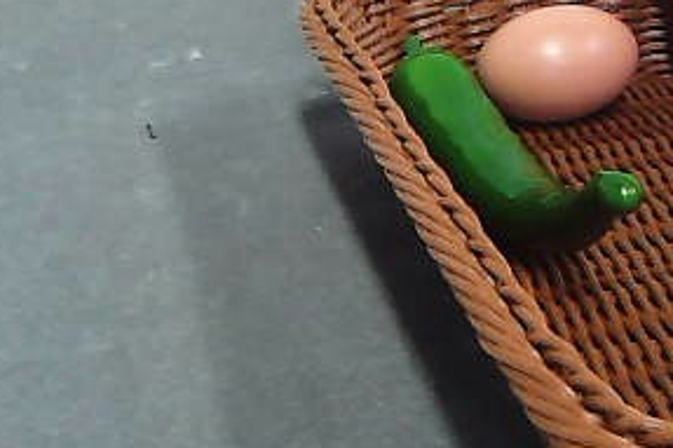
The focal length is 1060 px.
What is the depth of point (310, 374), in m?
0.34
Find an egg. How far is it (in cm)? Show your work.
Pixel: (554, 62)
Edges: (477, 63), (636, 63)
Apparent span = 636 − 477 = 159 px
Actual span ≈ 6.0 cm
Distance = focal length × actual span / apparent span = 1060 × 6.0 / 159 = 40.0 cm
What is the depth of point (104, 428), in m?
0.33
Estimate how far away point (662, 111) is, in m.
0.43
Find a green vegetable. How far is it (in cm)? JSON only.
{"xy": [528, 209], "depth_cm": 33.7}
